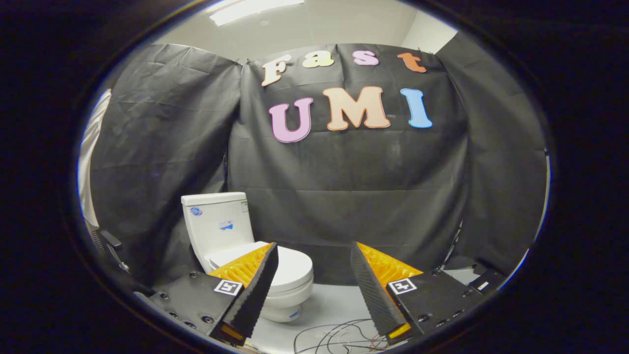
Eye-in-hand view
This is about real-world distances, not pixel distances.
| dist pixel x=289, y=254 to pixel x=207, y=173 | 73.5 cm |
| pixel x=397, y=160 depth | 75.5 cm |
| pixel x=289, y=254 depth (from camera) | 59.8 cm |
